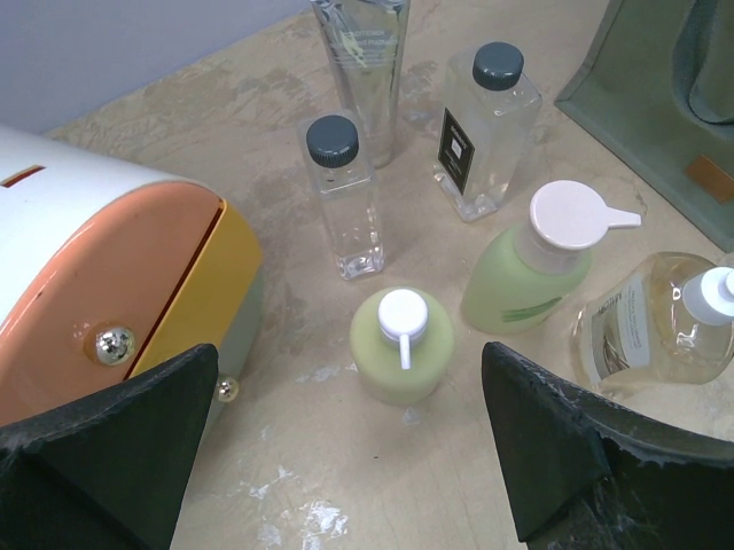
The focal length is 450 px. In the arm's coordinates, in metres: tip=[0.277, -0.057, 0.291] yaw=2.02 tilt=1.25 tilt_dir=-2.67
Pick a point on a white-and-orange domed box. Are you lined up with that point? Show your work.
White-and-orange domed box: at (103, 275)
Going straight down, the gripper lands at: (381, 430)
Offset right in the image: about -0.127 m
Offset up in the image: about 0.052 m
Image right, in the arm's axes = (cos(yaw), sin(yaw)) = (cos(2.02), sin(2.02)) = (-0.434, 0.901)
Image up, in the arm's axes = (-sin(yaw), cos(yaw)) = (-0.901, -0.434)
Move = offset right * image right + offset up * image up = -0.127 * (-0.434, 0.901) + 0.052 * (-0.901, -0.434) = (0.008, -0.137) m
Target = tip + move = (0.277, -0.057) + (0.008, -0.137) = (0.285, -0.194) m
Length of the move = sqrt(0.008^2 + (-0.137)^2) = 0.137 m
Lined up (within 0.02 m)? 0.137 >= 0.02, so no
